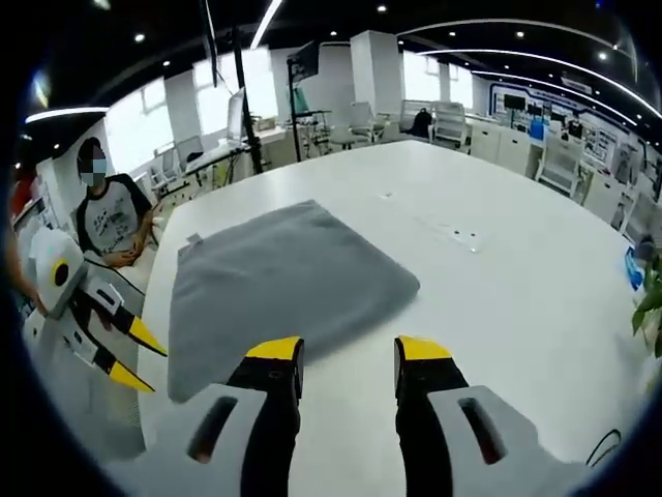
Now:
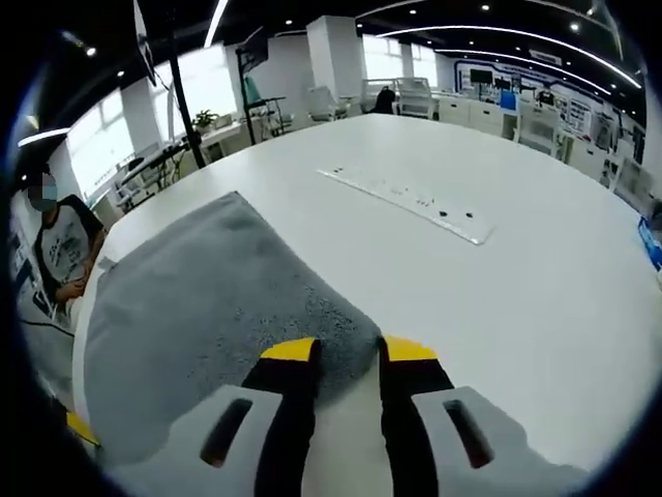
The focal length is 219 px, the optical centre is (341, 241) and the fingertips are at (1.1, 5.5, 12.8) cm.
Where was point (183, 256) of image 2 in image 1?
[277, 241]
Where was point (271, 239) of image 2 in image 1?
[355, 238]
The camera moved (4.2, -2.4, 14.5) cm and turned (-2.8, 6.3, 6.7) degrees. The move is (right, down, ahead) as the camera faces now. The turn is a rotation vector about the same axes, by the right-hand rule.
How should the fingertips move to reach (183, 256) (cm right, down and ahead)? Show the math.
In image 1: (277, 241)
Lens distortion: too large to triangulate
Estimated depth: about 23.0 cm
Right of the camera: about -20.5 cm
Down from the camera: about 1.9 cm
From the fingertips = (right, down, depth) - fingertips = (-20.5, 1.9, 23.0) - (1.1, 5.5, 12.8) = (-21.6, -3.6, 10.2) cm
Is that point where the fingertips would close? no
